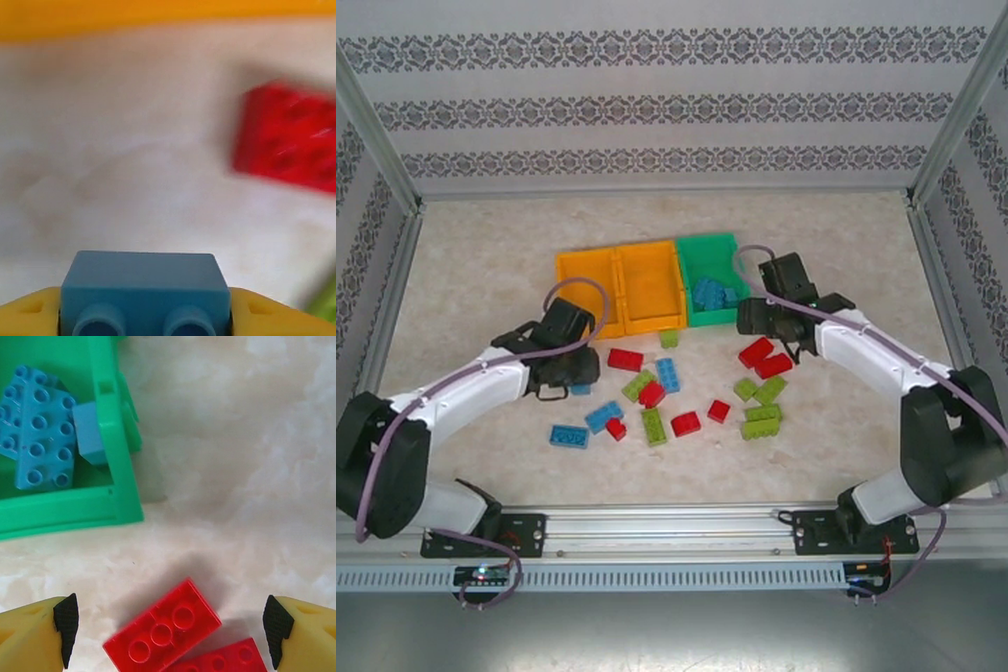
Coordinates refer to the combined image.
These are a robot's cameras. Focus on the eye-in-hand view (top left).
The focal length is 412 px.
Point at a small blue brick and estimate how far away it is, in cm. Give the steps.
Pixel: (143, 290)
Opposite edges: (59, 329), (230, 329)
Apparent size = 230 - 59 = 171 px
True size ≈ 3.0 cm
Depth = focal length × true size / apparent size = 412 × 3.0 / 171 = 7.2 cm
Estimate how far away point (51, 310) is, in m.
0.08
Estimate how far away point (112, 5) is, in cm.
10.8
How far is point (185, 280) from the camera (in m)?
0.07
